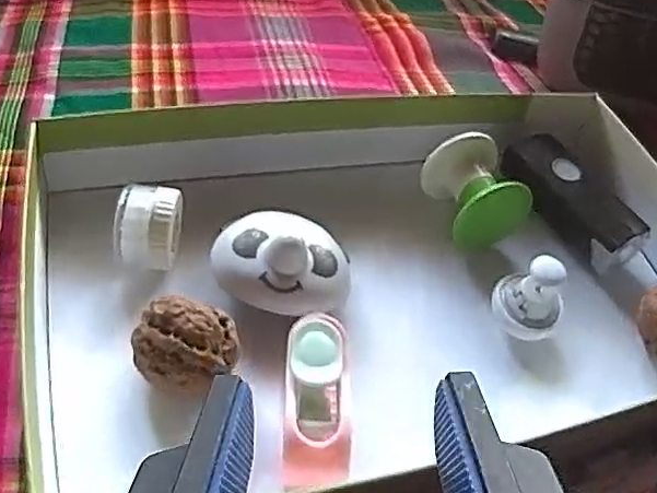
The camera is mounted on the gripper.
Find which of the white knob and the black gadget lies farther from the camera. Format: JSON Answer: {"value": "black gadget"}
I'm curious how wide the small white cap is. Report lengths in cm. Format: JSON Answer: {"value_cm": 2.2}
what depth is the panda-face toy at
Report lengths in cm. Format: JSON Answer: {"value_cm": 20.4}
